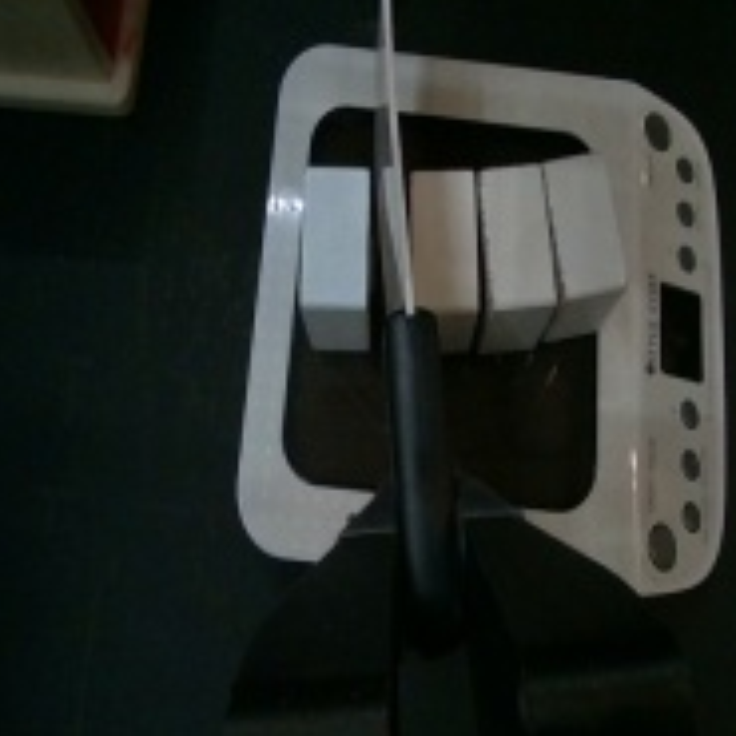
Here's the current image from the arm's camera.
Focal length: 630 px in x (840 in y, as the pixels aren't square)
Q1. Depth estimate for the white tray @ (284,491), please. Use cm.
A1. 20.8 centimeters.

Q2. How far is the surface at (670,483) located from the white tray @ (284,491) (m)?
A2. 0.131 meters.

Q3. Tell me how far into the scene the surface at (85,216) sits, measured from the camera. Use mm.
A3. 265 millimeters.

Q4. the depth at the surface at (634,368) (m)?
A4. 0.213 meters.

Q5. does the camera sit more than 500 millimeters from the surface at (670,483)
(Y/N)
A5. N.

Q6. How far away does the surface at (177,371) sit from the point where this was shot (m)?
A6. 0.250 meters.

